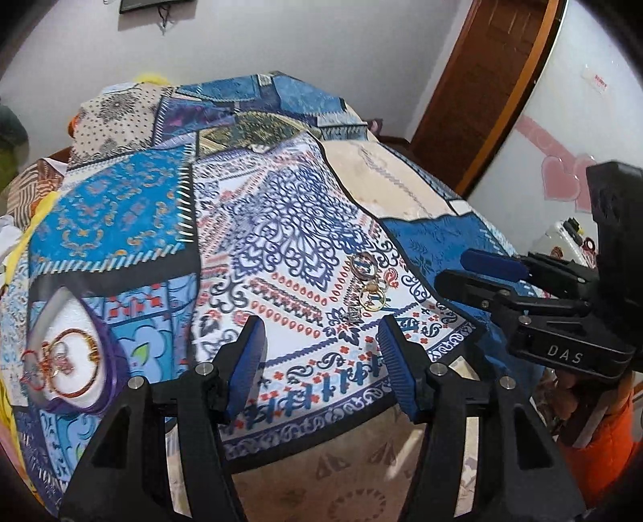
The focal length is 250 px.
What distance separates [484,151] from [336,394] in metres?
1.28

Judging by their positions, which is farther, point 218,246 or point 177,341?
point 218,246

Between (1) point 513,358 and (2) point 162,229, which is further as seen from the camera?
(2) point 162,229

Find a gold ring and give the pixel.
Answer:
(373, 298)

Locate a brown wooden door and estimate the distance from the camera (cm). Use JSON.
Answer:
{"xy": [482, 92], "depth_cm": 117.8}

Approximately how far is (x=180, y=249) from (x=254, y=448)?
0.579ft

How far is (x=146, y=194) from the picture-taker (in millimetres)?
215

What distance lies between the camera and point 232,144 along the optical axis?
355 millimetres

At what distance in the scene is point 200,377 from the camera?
68 mm

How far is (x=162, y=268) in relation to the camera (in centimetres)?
18.1

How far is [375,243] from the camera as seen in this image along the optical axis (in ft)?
0.65

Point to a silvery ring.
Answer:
[363, 265]

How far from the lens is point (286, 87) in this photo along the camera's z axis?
61.5 centimetres

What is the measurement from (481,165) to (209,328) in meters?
1.31

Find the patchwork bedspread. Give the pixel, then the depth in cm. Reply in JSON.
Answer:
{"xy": [120, 217], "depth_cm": 19.3}

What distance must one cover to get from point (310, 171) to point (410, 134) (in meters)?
2.22

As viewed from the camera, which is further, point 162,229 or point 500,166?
point 500,166

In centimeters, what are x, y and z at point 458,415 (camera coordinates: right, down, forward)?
(3.9, 4.5, 5.2)

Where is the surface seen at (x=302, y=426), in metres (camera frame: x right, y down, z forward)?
(-0.009, 0.079, 0.097)

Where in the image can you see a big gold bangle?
(76, 333)

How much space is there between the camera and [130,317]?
14.7 cm

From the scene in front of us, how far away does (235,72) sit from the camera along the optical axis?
102.4cm
